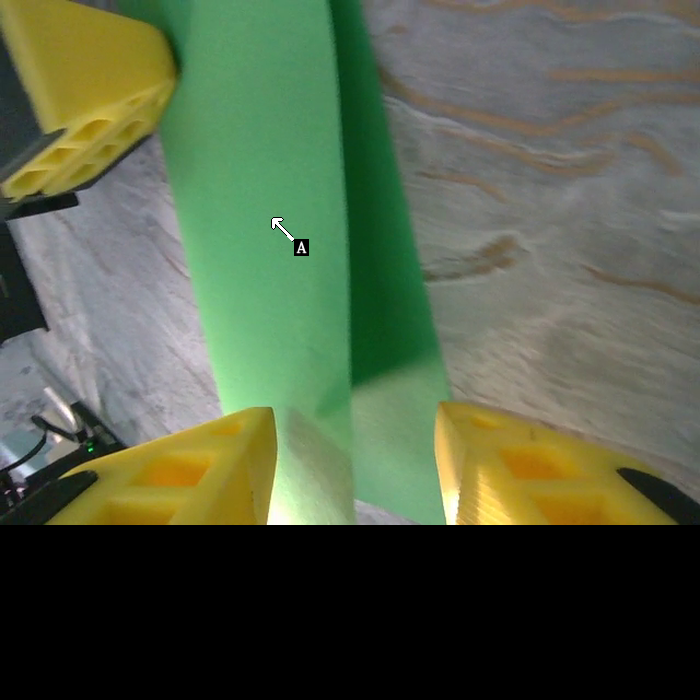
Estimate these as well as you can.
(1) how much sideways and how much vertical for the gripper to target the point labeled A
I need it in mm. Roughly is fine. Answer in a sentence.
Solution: To center the point labeled A on the tool axis, the gripper moves 23 mm to the left and 31 mm up.
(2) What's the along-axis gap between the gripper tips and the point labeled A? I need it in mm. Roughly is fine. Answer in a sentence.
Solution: The gripper's remaining advance to be level with the point labeled A is 46 mm.
